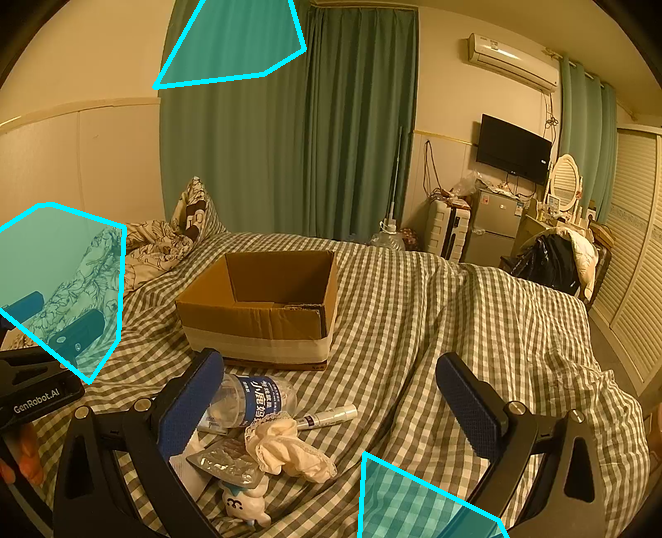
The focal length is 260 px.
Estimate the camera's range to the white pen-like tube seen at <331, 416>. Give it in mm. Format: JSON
{"result_mm": 274}
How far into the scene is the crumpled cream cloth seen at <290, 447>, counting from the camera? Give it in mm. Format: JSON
{"result_mm": 204}
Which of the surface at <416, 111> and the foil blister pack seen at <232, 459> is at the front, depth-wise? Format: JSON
{"result": "foil blister pack seen at <232, 459>"}
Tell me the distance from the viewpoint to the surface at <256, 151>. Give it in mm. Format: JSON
{"result_mm": 1334}
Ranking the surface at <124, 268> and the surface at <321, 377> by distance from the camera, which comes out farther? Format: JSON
{"result": "surface at <124, 268>"}
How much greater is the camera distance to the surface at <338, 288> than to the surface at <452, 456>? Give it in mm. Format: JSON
{"result_mm": 361}
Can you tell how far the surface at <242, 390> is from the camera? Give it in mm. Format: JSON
{"result_mm": 225}
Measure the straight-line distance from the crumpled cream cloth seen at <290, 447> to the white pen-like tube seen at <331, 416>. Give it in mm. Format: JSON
{"result_mm": 81}
